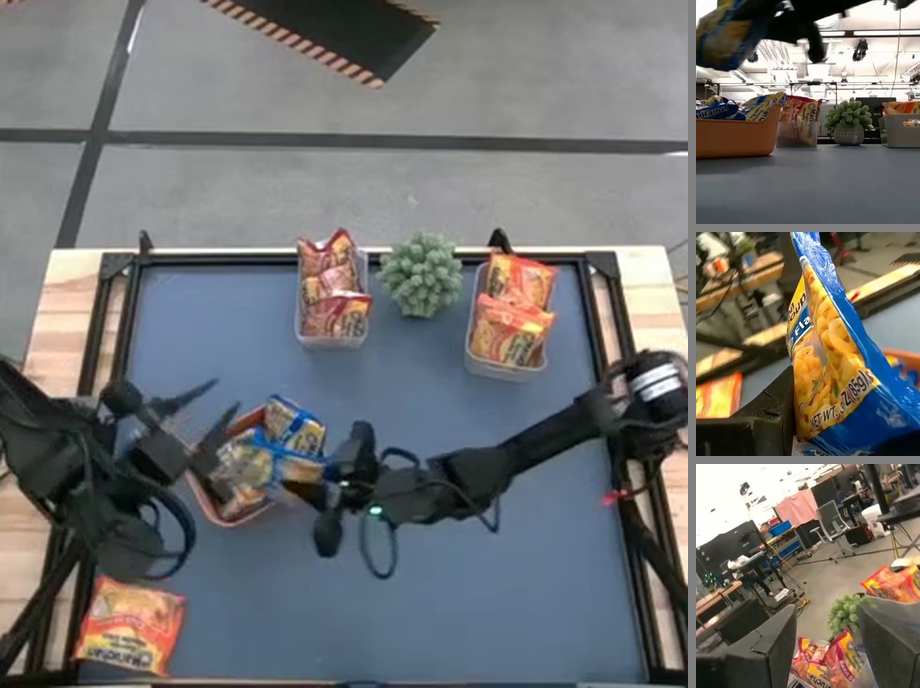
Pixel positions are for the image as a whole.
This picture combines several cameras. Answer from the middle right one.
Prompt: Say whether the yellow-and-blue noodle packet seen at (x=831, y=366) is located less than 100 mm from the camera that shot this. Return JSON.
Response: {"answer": true}

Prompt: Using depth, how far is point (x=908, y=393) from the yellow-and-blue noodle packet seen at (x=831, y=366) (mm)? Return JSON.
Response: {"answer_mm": 26}

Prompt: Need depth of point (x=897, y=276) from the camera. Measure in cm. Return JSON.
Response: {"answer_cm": 60.2}

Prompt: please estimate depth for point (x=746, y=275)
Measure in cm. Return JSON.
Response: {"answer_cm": 136.9}

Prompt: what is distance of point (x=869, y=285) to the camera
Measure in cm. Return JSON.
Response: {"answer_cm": 61.8}

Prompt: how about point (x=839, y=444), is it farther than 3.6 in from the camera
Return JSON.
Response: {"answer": false}

